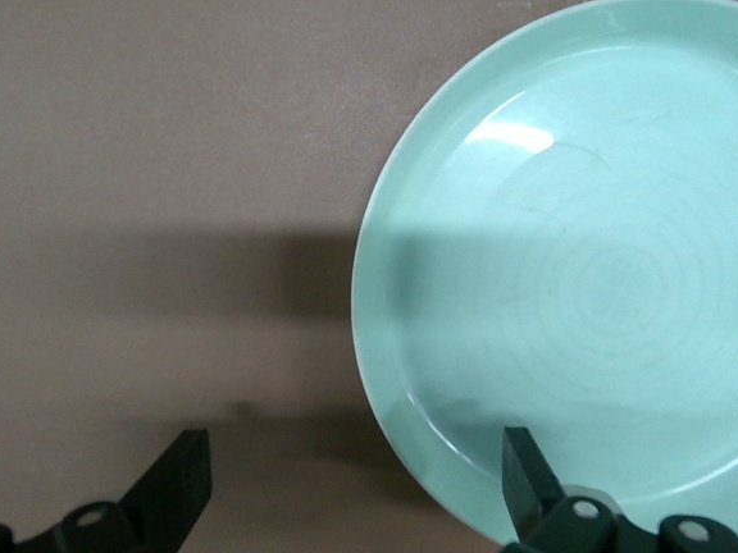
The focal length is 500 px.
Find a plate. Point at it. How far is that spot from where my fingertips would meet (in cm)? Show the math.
Where the fingertips would meet: at (355, 438), depth ≈ 16.4 cm
Plate: at (575, 270), depth ≈ 16.7 cm
Ahead = object depth - fingertip depth = 16.7 - 16.4 = 0.3 cm
Right of the fingertips ≈ 7.4 cm
Down from the fingertips ≈ -5.6 cm
Total distance = √(ahead² + right² + down²) = √(0.3² + 7.4² + (-5.6)²) = 9.3 cm
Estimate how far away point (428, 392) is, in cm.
17.1
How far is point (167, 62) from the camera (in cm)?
15.6
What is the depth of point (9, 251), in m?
0.16
